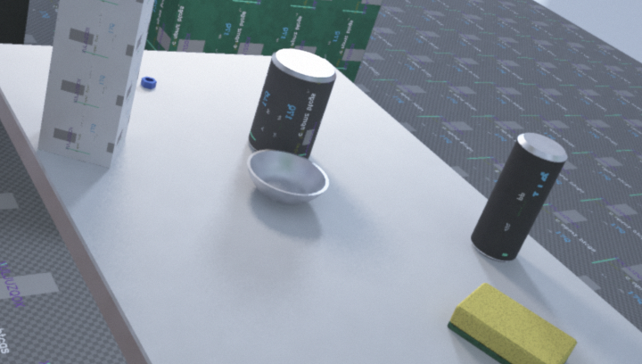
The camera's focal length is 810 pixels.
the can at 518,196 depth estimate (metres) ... 0.819
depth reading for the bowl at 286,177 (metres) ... 0.867
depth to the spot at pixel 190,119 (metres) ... 0.928
